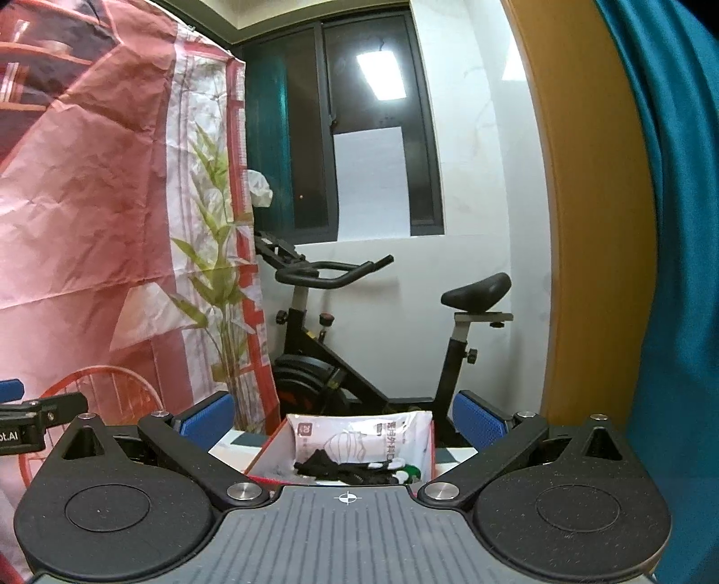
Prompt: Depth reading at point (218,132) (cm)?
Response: 87.0 cm

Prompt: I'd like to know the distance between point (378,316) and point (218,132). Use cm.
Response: 96.6 cm

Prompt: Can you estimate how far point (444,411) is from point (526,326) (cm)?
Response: 42.3 cm

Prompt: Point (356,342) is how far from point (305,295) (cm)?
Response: 38.4 cm

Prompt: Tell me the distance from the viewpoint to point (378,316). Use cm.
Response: 144.5 cm

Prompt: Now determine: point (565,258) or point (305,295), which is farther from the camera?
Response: Point (305,295)

